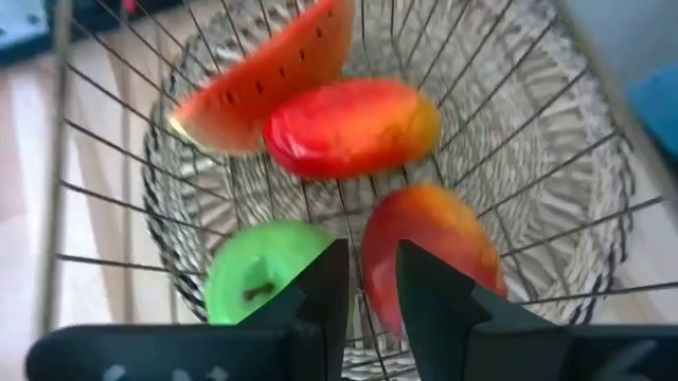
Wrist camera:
Input: From the tips of the fingers, how far is it to the watermelon slice? Report lengths in mm.
Output: 146 millimetres
Input: How far is the green apple from where the picture was taken? Report lengths in mm.
Output: 172 millimetres
Input: The green apple sideways from the fingers: how far? Report lengths in mm.
Output: 51 millimetres to the left
